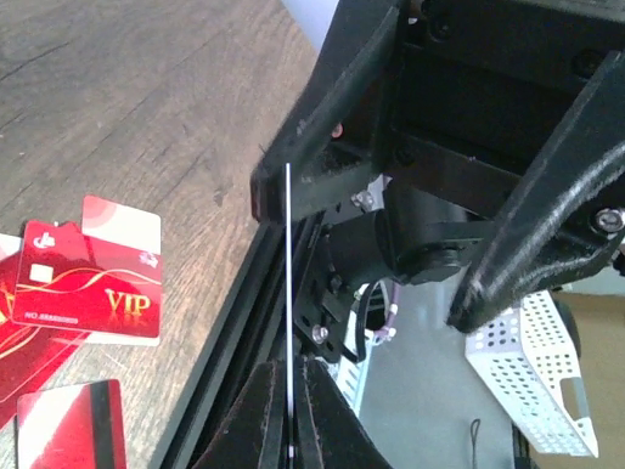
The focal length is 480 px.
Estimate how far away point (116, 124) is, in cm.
31.8
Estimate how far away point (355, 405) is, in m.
0.42
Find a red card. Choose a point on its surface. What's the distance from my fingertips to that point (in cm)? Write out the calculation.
Where the fingertips would meet: at (290, 389), depth ≈ 9.5 cm
Red card: at (83, 283), depth ≈ 26.2 cm
Forward = object depth - fingertip depth = 26.2 - 9.5 = 16.7 cm
Right of the fingertips ≈ -11.3 cm
Down from the fingertips ≈ 0.3 cm
Distance = √(forward² + right² + down²) = √(16.7² + (-11.3)² + 0.3²) = 20.2 cm
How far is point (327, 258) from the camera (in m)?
0.43
